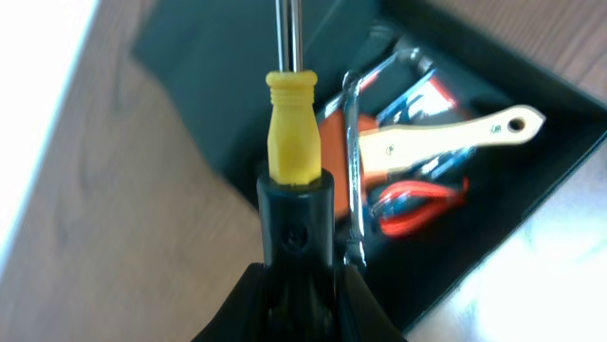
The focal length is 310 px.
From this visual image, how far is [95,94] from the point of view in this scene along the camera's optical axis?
399mm

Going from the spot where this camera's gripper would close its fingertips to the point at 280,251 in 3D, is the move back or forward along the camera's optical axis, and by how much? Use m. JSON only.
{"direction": "back", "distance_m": 0.022}

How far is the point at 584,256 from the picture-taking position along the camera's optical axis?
24.1 centimetres

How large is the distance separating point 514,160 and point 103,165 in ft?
1.494

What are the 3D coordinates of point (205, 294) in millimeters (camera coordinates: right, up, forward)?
(-114, -138, 347)

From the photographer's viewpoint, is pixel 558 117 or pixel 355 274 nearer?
pixel 355 274

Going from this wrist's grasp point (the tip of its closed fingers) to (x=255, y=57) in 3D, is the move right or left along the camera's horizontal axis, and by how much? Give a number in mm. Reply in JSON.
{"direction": "left", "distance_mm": 41}

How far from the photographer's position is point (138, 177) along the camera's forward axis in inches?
14.83

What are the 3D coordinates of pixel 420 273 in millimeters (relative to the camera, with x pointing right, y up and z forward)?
(99, -88, 266)

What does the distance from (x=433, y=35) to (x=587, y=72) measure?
0.408 ft

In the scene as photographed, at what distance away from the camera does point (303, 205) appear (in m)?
0.070

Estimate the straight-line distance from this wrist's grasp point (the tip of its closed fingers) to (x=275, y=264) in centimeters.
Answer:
2.5

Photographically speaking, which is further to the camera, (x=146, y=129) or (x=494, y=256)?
(x=146, y=129)

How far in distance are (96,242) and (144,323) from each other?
0.123 meters

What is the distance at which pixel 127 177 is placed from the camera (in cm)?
38.2

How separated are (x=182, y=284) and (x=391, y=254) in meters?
0.240

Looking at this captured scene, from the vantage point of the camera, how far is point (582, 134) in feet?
0.638

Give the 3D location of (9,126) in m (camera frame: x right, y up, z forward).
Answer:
(-0.374, 0.056, 0.384)

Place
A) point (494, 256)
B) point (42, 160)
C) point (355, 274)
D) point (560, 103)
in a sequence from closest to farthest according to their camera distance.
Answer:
1. point (355, 274)
2. point (560, 103)
3. point (494, 256)
4. point (42, 160)

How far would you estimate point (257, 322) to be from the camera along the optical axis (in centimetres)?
7.0

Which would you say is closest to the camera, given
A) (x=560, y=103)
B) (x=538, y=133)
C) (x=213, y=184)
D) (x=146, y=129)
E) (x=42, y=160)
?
(x=560, y=103)

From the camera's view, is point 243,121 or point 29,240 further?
point 29,240

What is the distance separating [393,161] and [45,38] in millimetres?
433

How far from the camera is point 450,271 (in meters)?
0.218

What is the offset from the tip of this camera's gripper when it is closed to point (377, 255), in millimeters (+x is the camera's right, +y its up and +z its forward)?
(68, -43, 189)

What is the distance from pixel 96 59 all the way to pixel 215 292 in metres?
0.335

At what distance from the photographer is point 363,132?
25.9 centimetres
